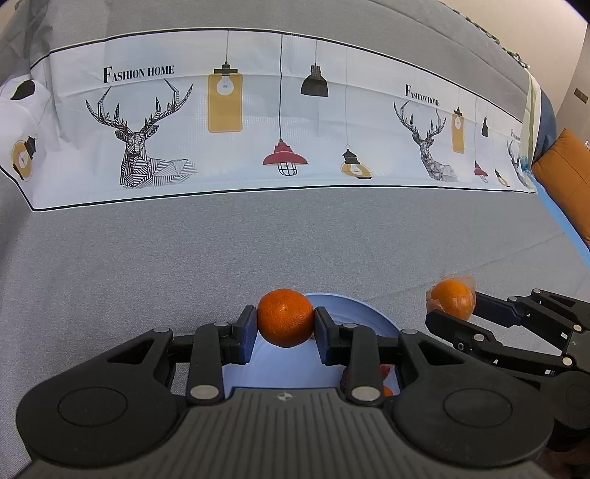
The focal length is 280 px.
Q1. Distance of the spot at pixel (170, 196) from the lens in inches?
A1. 14.6

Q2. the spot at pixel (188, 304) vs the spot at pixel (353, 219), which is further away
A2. spot at pixel (353, 219)

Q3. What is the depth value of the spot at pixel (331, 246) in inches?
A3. 14.5

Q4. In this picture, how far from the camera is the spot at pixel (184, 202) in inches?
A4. 14.4

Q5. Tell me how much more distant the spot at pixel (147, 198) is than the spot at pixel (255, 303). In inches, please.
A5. 2.7

